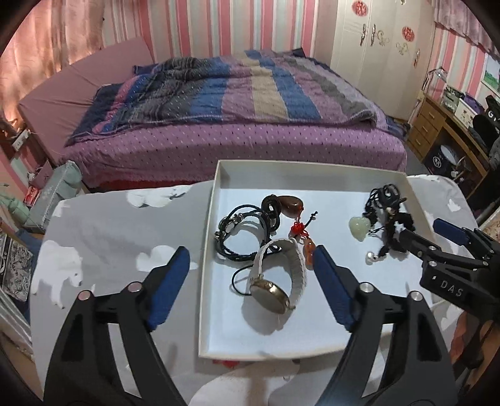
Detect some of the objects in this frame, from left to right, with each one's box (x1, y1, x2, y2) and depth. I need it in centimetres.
- pink bed: [19, 38, 406, 188], 84.3 cm
- striped blanket: [66, 50, 387, 145], 105.2 cm
- white box: [198, 160, 434, 361], 16.7 cm
- black cord bracelet: [215, 205, 279, 262], 22.1 cm
- white wristwatch: [249, 238, 307, 314], 15.5 cm
- brown bead pendant: [278, 196, 304, 219], 24.7 cm
- orange stone pendant: [303, 238, 316, 267], 21.6 cm
- black cord necklace: [362, 184, 415, 258], 23.4 cm

